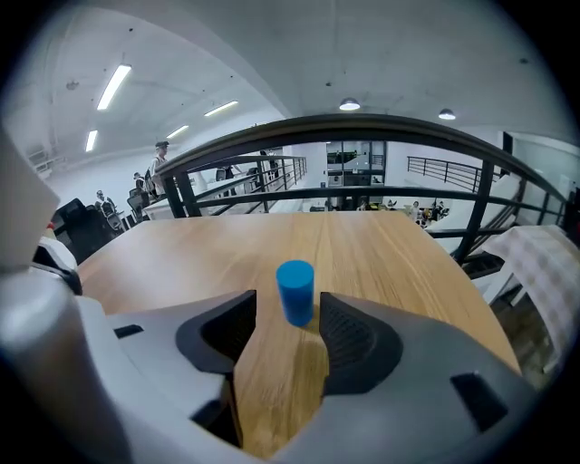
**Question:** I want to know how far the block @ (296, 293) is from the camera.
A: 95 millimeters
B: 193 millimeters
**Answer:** A

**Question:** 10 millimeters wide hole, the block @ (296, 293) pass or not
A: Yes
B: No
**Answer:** B

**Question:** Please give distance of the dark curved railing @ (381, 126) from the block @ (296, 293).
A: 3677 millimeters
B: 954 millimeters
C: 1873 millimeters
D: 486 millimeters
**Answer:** D

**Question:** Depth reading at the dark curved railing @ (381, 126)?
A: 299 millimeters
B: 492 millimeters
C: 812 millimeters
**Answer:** A

